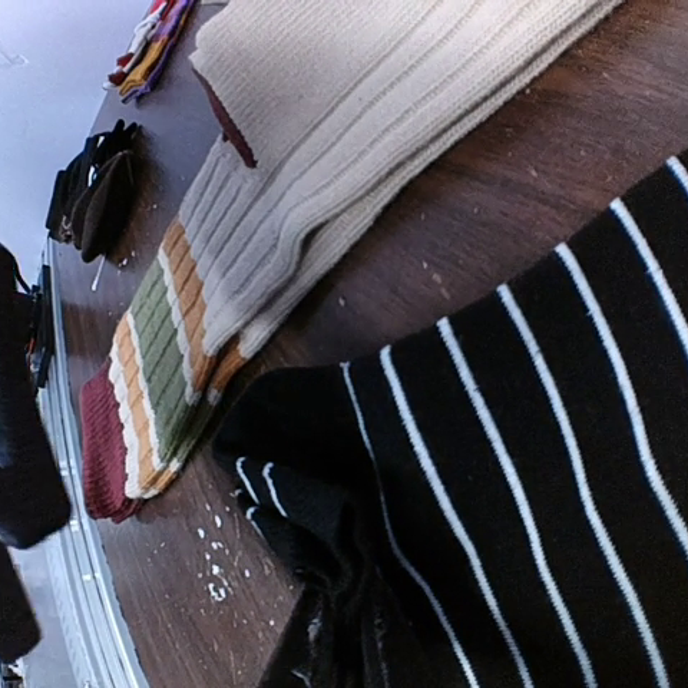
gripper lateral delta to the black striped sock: 2.8 cm right.
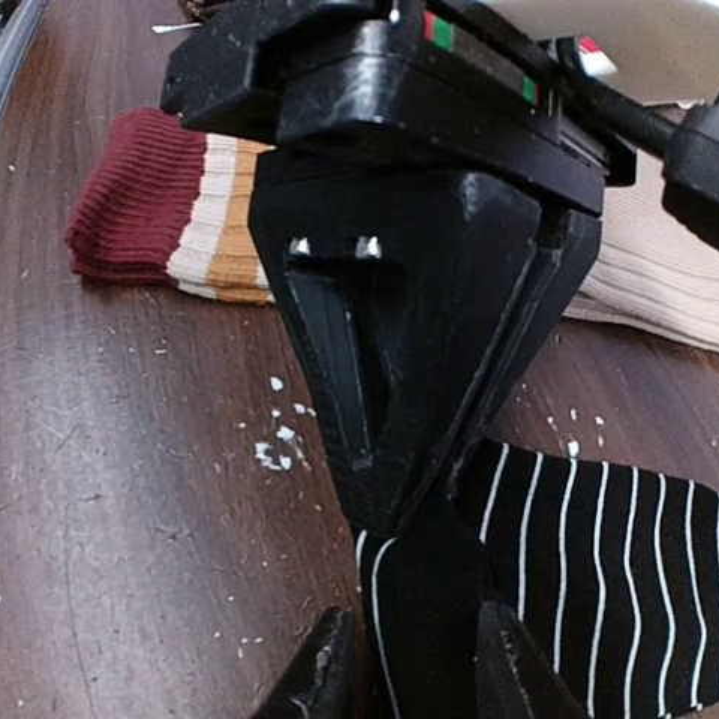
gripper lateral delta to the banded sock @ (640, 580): 6.5 cm right.
